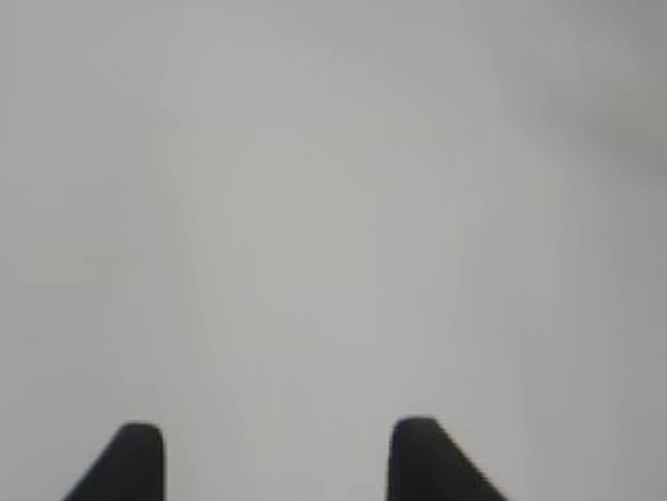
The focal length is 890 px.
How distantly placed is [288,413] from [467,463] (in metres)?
0.31

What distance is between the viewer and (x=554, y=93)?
1.863 feet

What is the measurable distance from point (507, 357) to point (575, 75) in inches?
9.00

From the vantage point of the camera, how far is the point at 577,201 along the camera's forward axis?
0.51 metres

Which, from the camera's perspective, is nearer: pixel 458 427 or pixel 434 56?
pixel 458 427

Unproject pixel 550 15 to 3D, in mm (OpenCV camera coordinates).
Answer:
(148, -161, 623)

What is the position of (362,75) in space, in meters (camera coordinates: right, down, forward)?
(0.018, -0.113, 0.574)

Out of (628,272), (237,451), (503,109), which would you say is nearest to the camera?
(237,451)

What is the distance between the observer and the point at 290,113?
21.57 inches

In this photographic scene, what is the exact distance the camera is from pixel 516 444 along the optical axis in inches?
16.02

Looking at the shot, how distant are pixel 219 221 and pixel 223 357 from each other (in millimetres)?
89

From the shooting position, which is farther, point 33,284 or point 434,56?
point 434,56

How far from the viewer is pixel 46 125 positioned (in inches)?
20.92

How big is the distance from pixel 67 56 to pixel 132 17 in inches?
2.31

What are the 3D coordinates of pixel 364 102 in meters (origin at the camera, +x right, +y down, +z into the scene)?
(0.019, -0.093, 0.556)

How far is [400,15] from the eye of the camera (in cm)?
61.8

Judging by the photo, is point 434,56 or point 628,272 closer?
point 628,272

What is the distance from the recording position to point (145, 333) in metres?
0.43

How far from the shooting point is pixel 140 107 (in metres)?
0.55

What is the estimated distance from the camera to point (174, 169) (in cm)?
51.1

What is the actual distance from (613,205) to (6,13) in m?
0.42

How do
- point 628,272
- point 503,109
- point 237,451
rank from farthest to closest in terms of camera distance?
1. point 503,109
2. point 628,272
3. point 237,451
